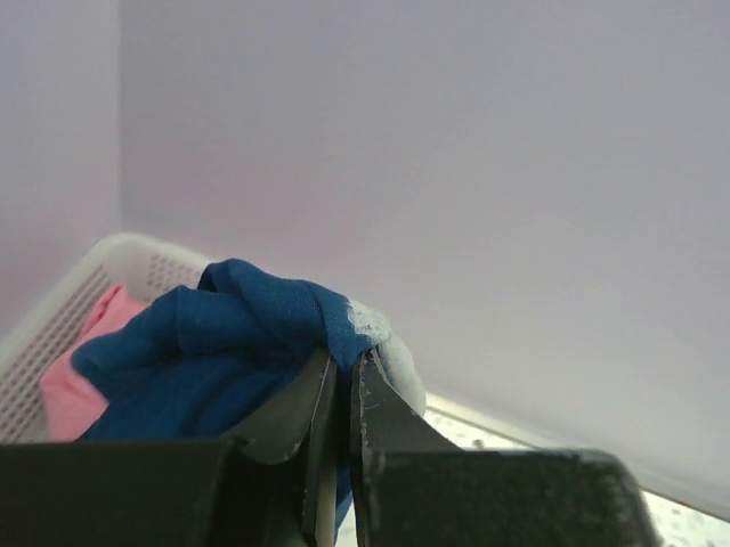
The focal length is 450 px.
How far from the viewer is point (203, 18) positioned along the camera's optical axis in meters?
0.314

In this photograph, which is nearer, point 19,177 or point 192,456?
point 192,456

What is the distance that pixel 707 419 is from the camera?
57.0cm

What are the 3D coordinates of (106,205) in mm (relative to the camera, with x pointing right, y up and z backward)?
(-279, 75, -462)

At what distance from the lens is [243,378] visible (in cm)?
16.2

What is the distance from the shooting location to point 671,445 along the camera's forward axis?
0.639 meters

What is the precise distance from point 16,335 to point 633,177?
54.7cm

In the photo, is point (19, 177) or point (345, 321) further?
point (19, 177)

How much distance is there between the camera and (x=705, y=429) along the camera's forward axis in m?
0.588

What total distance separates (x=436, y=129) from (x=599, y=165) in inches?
5.10

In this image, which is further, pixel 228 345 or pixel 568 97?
pixel 568 97

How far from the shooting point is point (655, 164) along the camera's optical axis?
333mm

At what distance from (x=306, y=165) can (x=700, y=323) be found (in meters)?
0.417

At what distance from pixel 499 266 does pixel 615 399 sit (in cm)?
29.2

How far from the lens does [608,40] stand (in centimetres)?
27.8

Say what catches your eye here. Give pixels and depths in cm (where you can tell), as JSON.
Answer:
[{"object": "basket", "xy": [103, 263], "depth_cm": 48.4}, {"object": "pink t-shirt", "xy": [72, 382]}, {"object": "navy t-shirt", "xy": [218, 336], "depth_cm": 16.1}]

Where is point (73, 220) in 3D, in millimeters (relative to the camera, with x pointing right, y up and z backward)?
(-282, 54, -415)

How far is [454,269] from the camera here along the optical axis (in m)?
0.454
